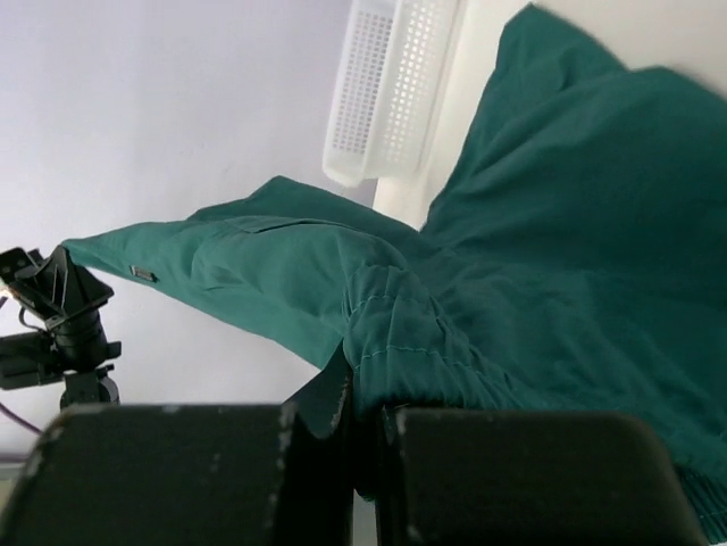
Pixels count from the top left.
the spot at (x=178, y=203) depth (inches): 32.5
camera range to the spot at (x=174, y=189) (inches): 32.1
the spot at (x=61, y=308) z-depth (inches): 20.3
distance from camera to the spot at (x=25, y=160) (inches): 28.6
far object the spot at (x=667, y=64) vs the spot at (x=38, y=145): spot at (x=38, y=145)
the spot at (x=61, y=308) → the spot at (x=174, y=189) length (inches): 14.2
